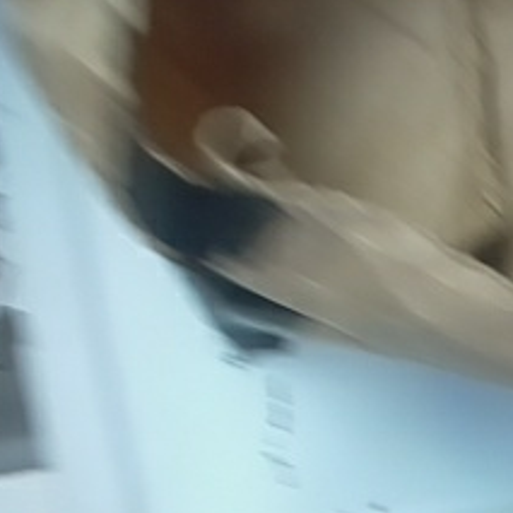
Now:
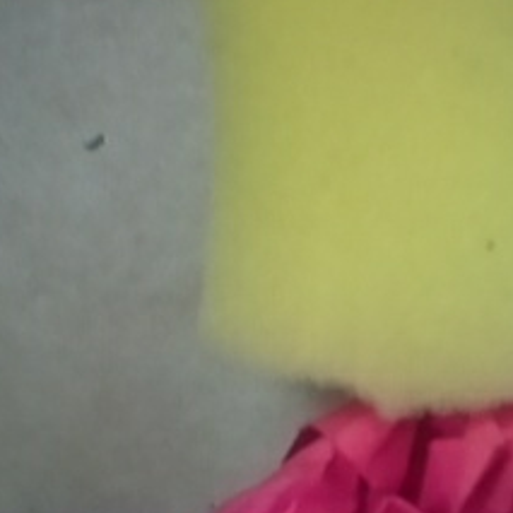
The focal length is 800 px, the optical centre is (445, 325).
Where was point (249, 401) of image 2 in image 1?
out of view
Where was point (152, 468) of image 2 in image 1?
out of view
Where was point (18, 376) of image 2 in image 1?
out of view
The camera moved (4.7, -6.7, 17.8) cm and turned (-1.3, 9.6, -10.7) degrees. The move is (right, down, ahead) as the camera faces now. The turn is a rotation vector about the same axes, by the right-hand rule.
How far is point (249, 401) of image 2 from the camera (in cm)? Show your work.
Same point in image 1: out of view, so can't triangulate
Depth by eye: about 8.1 cm
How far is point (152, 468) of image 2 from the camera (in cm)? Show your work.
Same point in image 1: out of view, so can't triangulate
Depth by eye: about 8.0 cm
